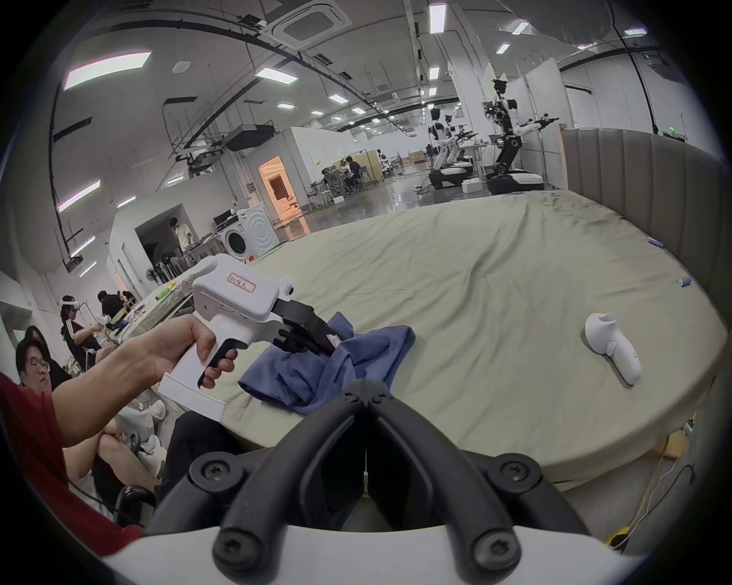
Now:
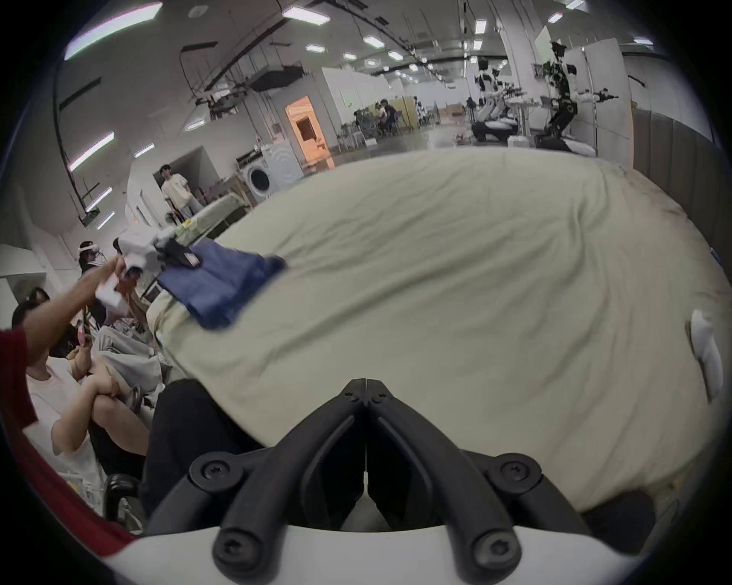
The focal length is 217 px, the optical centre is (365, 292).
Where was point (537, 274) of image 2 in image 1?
[421, 326]
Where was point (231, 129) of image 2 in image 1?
[208, 188]
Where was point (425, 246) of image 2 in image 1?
[352, 315]
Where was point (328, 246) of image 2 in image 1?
hidden
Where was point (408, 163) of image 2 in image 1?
[358, 235]
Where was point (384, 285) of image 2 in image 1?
hidden
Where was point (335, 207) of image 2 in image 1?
[298, 283]
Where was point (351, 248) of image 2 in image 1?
hidden
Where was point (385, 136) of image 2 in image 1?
[352, 192]
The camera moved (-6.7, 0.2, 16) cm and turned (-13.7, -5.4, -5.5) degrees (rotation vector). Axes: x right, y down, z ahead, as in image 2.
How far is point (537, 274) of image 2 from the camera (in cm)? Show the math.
Match in image 1: (421, 326)
Lens distortion: too large to triangulate
Depth ~ 19.4 cm
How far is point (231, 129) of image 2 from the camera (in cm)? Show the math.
Match in image 1: (208, 188)
Lens distortion: too large to triangulate
Depth ~ 493.5 cm
